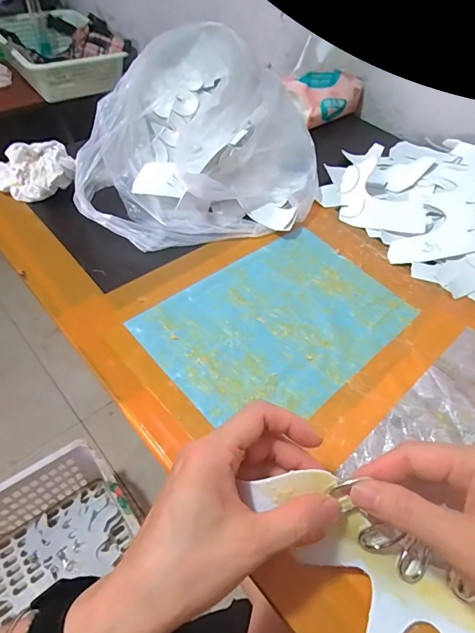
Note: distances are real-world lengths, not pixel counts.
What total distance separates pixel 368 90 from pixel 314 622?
72.8 cm

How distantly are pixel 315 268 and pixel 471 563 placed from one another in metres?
0.308

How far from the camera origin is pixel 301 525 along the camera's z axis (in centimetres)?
21.4

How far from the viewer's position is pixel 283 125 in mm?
541

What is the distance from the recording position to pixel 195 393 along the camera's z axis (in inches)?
13.30

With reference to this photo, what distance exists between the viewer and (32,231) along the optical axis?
1.482 feet

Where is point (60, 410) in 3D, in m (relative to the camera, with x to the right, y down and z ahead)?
(-0.485, 0.258, 1.104)

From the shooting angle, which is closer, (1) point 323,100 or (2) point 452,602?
(2) point 452,602

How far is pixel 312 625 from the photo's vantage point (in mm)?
251

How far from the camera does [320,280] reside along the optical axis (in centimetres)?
43.1

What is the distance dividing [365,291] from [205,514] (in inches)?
11.66

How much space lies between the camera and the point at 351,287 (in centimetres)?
42.5

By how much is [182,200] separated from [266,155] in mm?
128

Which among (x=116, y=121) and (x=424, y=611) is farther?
(x=116, y=121)

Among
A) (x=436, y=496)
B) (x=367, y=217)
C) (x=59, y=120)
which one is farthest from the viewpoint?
(x=59, y=120)

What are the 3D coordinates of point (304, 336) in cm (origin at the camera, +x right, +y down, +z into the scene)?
(6.4, 1.9, 38.4)

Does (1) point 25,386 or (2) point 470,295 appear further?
(1) point 25,386

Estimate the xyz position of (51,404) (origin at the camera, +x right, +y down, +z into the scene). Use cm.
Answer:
(-51.4, 24.3, 111.1)

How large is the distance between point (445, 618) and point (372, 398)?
153mm

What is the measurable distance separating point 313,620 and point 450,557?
0.111m

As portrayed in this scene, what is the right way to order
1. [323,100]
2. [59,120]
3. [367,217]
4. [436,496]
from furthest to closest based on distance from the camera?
[59,120] > [323,100] > [367,217] > [436,496]

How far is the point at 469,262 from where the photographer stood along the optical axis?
0.446 m

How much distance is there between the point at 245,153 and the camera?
0.476 m
